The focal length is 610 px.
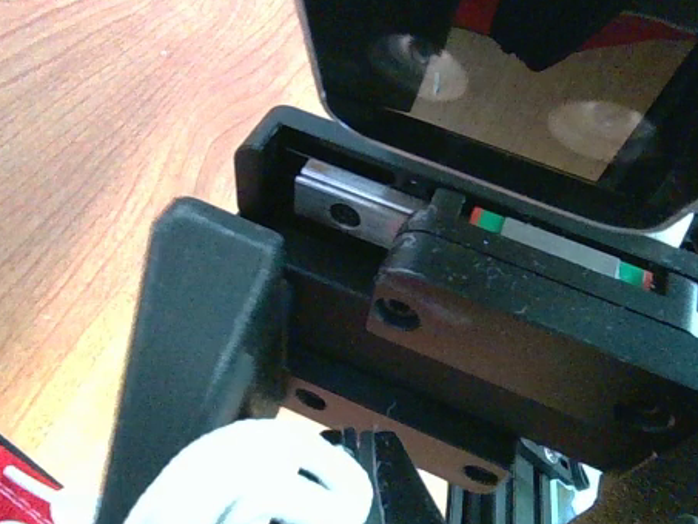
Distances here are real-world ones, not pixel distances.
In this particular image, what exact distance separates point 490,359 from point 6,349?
0.18 meters

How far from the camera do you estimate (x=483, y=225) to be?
0.315 feet

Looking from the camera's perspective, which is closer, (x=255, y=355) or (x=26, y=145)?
(x=255, y=355)

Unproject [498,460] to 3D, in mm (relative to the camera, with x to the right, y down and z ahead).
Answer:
(28, 38, 115)

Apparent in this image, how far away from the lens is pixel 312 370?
0.386ft

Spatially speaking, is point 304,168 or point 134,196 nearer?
point 304,168

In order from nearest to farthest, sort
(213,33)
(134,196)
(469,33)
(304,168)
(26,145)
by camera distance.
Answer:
1. (469,33)
2. (304,168)
3. (26,145)
4. (134,196)
5. (213,33)

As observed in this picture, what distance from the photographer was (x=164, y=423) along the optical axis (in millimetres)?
80

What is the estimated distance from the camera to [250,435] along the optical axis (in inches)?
2.74

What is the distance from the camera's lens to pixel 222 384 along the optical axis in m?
0.08

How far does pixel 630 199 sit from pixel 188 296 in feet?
0.19

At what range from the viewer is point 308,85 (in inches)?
15.98

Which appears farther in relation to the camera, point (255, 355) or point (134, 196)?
point (134, 196)

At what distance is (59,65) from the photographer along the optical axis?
267 millimetres

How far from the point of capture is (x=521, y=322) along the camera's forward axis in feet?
0.28

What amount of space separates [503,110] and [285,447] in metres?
0.04

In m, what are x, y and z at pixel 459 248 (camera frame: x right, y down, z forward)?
(0.017, -0.002, 0.090)

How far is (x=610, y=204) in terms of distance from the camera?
7.1cm

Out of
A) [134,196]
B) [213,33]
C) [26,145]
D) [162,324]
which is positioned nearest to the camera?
[162,324]

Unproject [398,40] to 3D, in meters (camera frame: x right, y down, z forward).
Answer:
(0.005, -0.023, 0.061)

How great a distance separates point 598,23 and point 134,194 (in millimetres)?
246

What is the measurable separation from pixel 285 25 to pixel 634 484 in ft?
1.28

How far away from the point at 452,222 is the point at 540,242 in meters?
0.01
